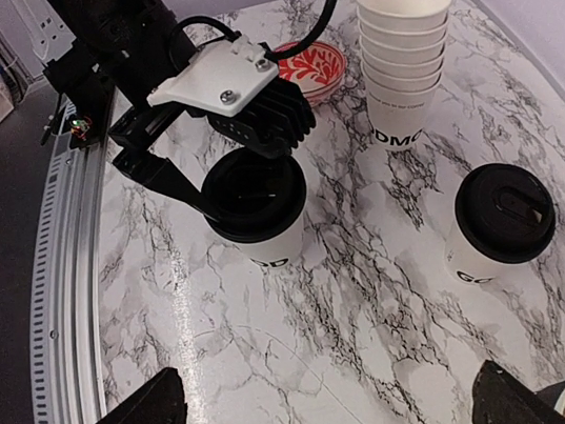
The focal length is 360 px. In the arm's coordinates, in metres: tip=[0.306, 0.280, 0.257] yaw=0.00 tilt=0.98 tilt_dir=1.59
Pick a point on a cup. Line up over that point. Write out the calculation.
Cup: at (256, 192)
Spot straight below the gripper: (339, 397)
Error right in the image ≈ -0.059 m
Error up in the image ≈ 0.150 m
Image right, in the arm's axes = (cos(yaw), sin(yaw)) = (cos(0.00), sin(0.00)) = (1.000, 0.000)
Image up, in the arm's axes = (-sin(yaw), cos(yaw)) = (0.000, 1.000)
Move = error right × image right + error up × image up = -0.059 × (1.000, 0.000) + 0.150 × (0.000, 1.000) = (-0.059, 0.150) m
New position = tip + move = (0.306, 0.280) + (-0.059, 0.150) = (0.247, 0.430) m
Length of the move = √((-0.059)² + 0.150²) = 0.161 m
Lined up before the move (within 0.02 m)? 0.161 ≥ 0.02, so no
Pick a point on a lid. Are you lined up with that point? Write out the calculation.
Lid: at (506, 218)
Spot straight below the gripper: (339, 397)
Error right in the image ≈ 0.132 m
Error up in the image ≈ 0.117 m
Image right, in the arm's axes = (cos(yaw), sin(yaw)) = (cos(0.00), sin(0.00)) = (1.000, 0.000)
Image up, in the arm's axes = (-sin(yaw), cos(yaw)) = (0.000, 1.000)
Move = error right × image right + error up × image up = 0.132 × (1.000, 0.000) + 0.117 × (0.000, 1.000) = (0.132, 0.117) m
New position = tip + move = (0.306, 0.280) + (0.132, 0.117) = (0.438, 0.397) m
Length of the move = √(0.132² + 0.117²) = 0.176 m
Lined up (within 0.02 m)? 0.176 ≥ 0.02, so no
